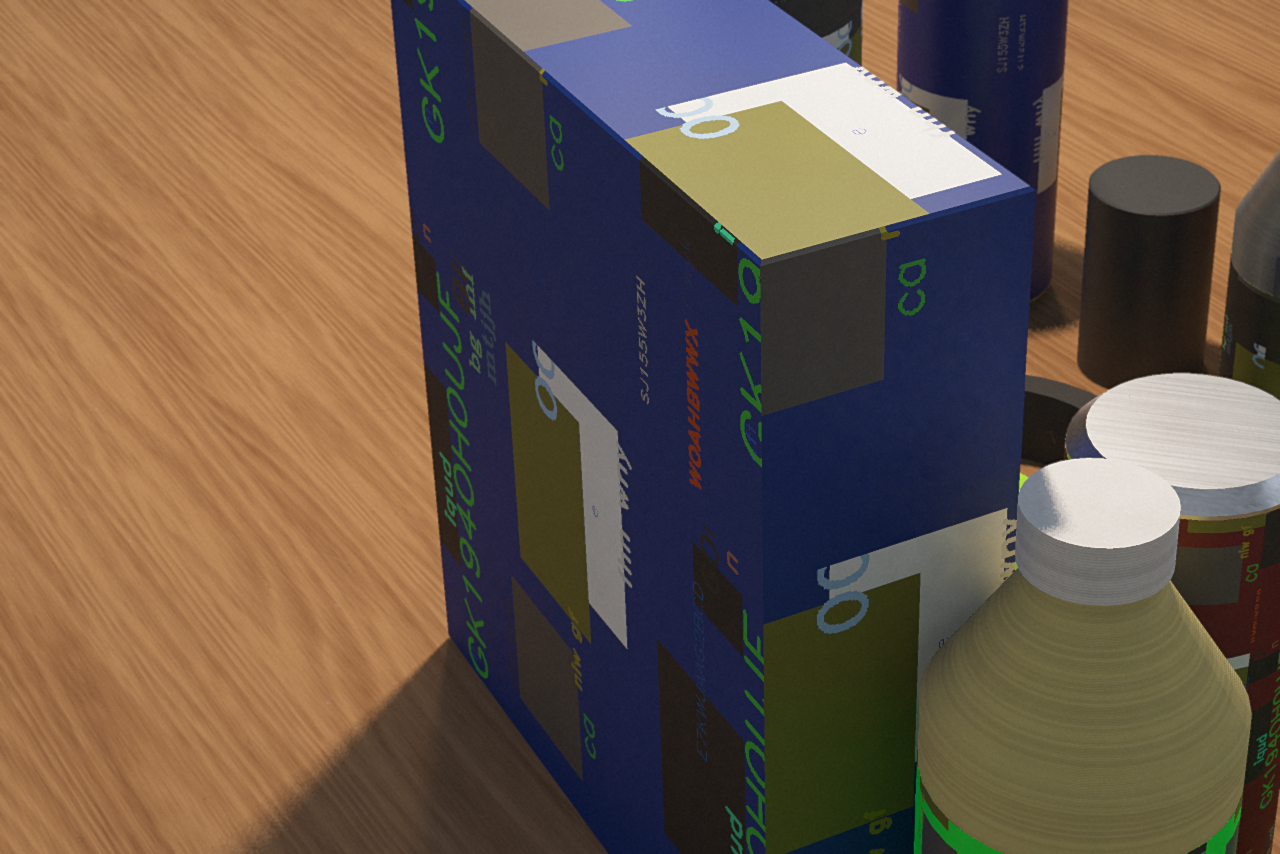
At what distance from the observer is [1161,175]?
0.79 meters

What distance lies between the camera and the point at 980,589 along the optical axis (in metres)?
0.53

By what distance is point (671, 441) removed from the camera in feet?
1.71

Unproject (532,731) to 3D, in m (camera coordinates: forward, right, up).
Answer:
(0.663, -0.028, -0.078)

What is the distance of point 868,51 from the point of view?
102.8cm

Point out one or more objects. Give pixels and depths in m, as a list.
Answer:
- bottle [1083, 690]: 0.480 m

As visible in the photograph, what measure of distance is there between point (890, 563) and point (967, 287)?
0.06 metres

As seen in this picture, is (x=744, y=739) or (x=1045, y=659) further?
(x=744, y=739)

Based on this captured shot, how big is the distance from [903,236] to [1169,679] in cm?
9.7

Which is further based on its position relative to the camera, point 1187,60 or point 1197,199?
point 1187,60

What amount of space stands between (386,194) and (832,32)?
0.880 feet

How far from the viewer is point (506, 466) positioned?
0.62m

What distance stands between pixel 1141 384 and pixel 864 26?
516mm

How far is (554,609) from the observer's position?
0.62 m

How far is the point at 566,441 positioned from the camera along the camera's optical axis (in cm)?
58.0

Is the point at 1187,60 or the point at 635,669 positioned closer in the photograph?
the point at 635,669

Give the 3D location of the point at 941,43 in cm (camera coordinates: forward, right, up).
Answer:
(79.6, 9.3, 11.8)

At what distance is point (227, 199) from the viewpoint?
3.075 feet
